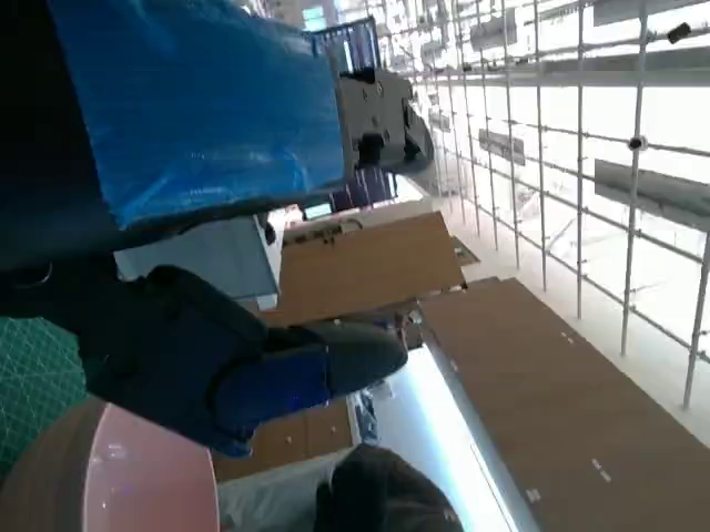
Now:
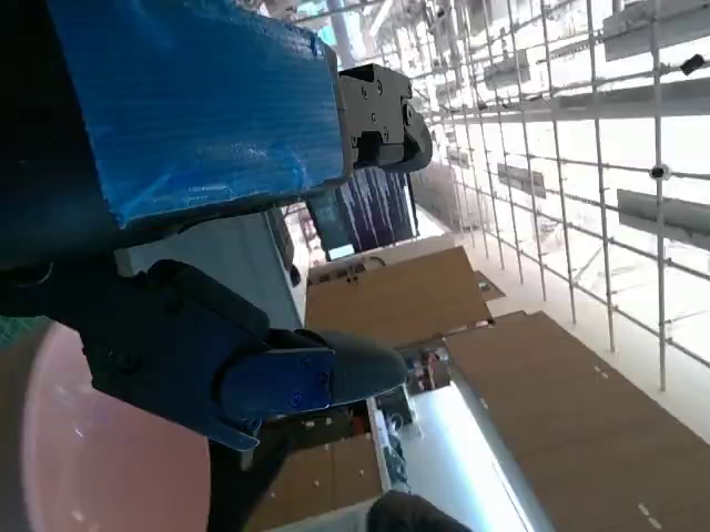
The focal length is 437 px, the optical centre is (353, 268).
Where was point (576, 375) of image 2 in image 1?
[543, 339]
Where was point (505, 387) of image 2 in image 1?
[475, 350]
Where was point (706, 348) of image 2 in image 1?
[665, 316]
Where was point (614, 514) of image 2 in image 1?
[569, 468]
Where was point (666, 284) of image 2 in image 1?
[634, 254]
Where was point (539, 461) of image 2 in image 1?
[504, 420]
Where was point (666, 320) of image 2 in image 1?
[631, 289]
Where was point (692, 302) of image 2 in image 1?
[657, 272]
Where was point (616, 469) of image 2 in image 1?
[574, 427]
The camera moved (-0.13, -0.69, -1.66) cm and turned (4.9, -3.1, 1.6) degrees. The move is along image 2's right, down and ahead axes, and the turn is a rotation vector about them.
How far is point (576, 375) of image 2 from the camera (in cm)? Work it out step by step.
Match in image 1: (543, 339)
Lens distortion: small
With the camera's turn undone = (543, 339) rotated by (-4.9, 3.1, -1.6) degrees = (578, 374)
Shift in x = 578 - 576 = 2 px, too small to triangulate
Estimated depth: about 257.0 cm
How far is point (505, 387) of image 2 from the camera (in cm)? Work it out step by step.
Match in image 1: (475, 350)
Lens distortion: small
With the camera's turn undone = (475, 350) rotated by (-4.9, 3.1, -1.6) degrees = (507, 387)
Shift in x = 507 - 505 = 2 px, too small to triangulate
Estimated depth: about 265.4 cm
